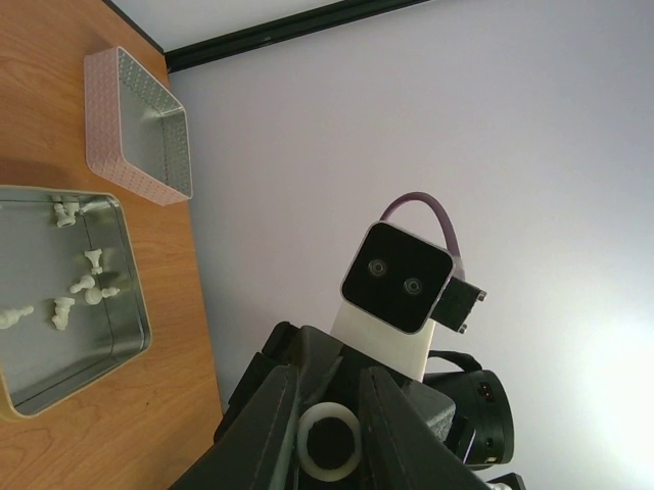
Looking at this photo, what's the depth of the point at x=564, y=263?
703 millimeters
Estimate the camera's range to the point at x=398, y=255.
184 millimeters
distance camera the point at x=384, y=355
200 millimeters
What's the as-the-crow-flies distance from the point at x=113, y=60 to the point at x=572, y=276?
792 millimeters
